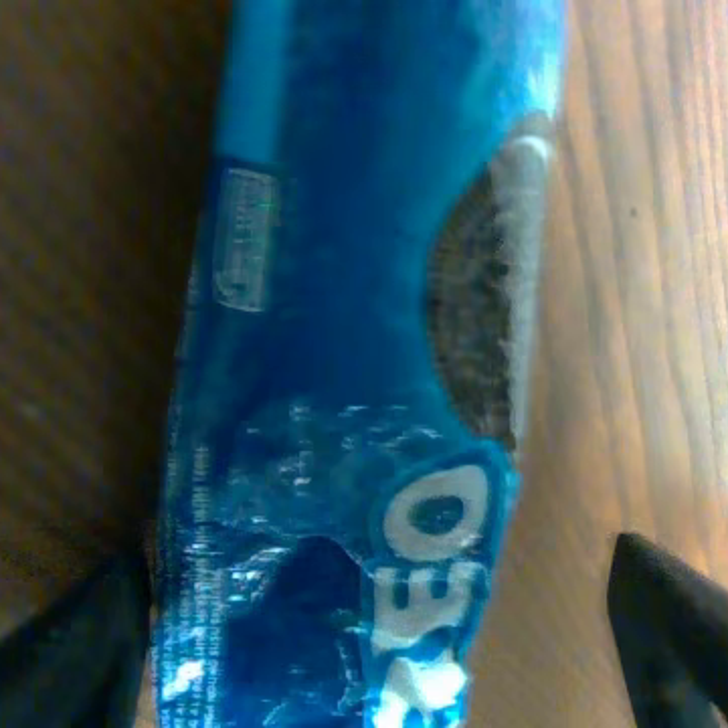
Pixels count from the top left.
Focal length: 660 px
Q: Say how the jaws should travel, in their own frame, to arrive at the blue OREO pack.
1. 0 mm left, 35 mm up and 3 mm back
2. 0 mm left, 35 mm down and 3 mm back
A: 1
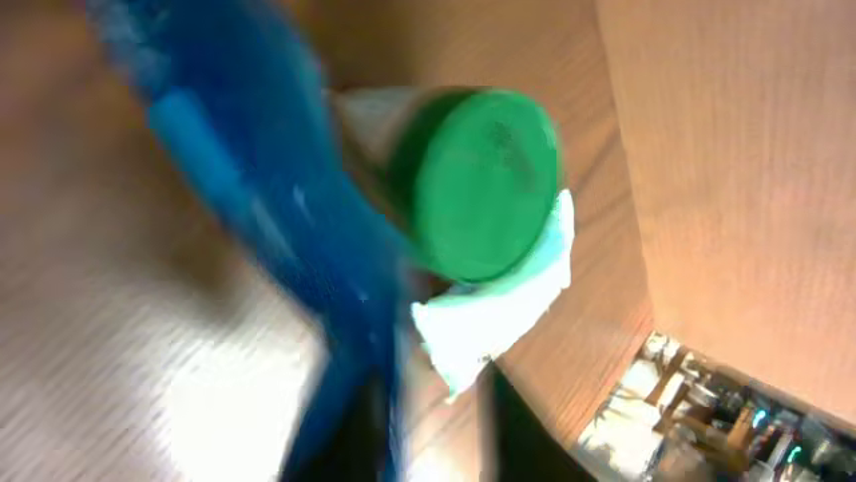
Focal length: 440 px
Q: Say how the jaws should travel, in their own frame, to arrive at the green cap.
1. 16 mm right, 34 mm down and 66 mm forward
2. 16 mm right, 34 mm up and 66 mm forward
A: 2
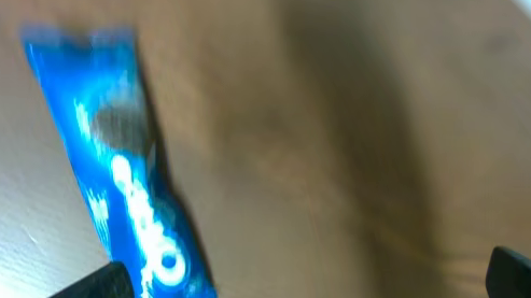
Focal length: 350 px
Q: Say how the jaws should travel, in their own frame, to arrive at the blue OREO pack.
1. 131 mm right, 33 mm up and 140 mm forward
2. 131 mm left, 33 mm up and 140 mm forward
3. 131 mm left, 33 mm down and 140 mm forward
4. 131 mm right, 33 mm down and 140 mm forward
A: 2
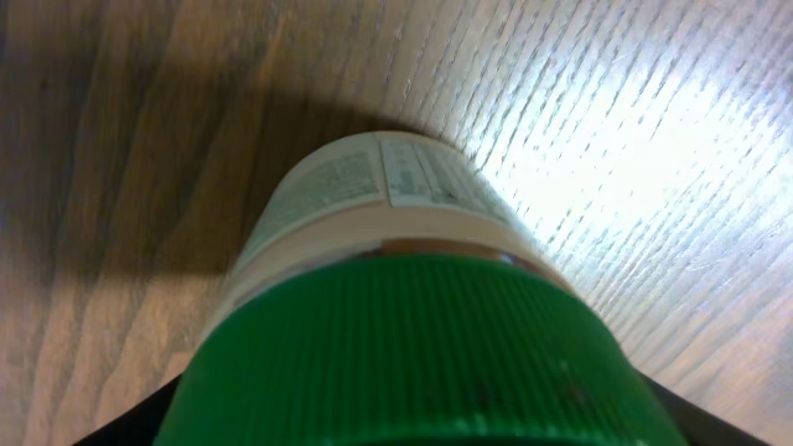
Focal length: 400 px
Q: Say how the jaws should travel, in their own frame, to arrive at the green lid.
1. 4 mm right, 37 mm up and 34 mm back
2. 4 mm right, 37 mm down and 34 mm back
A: 1
